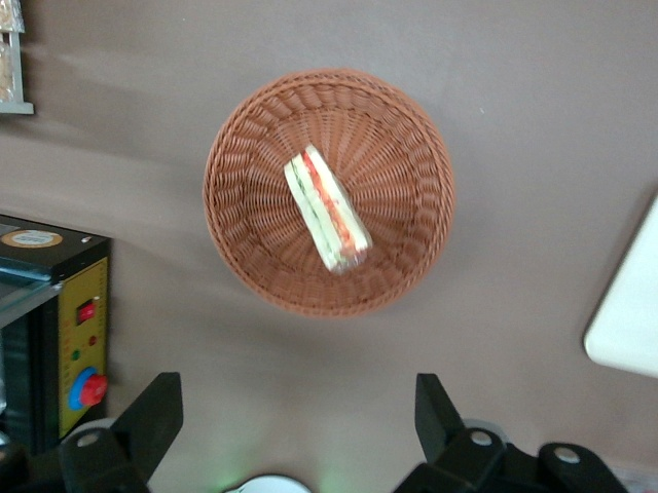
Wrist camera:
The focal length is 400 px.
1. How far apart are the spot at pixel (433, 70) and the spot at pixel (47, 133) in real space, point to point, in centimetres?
48.9 centimetres or so.
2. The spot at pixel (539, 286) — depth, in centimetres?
Approximately 54.3 centimetres.
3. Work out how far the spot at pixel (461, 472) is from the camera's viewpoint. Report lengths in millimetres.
It's 90 millimetres away.
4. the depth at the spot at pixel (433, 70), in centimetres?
It's 46.5 centimetres away.
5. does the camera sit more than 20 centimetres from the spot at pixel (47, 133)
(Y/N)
Y.
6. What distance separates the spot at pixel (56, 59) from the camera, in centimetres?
About 48.0 centimetres.
